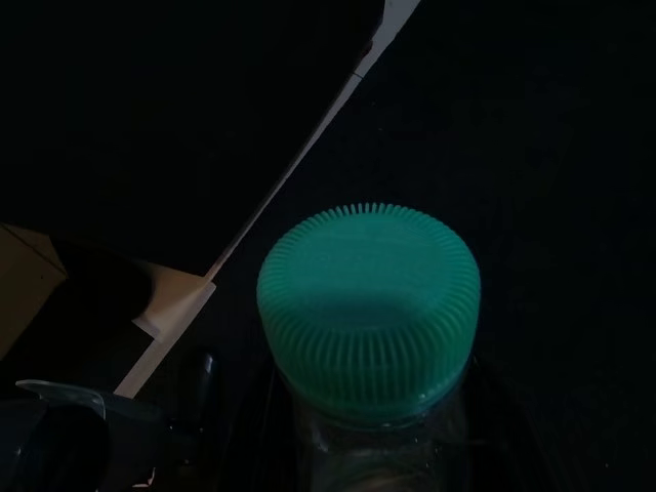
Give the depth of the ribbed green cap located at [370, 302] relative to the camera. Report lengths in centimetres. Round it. 6 cm
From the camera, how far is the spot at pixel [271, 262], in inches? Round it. 3 in
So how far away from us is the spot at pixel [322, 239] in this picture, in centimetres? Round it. 7 cm
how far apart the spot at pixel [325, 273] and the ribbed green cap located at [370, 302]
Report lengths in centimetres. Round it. 1 cm
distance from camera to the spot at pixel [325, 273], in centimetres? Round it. 7 cm
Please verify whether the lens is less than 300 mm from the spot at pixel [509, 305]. no
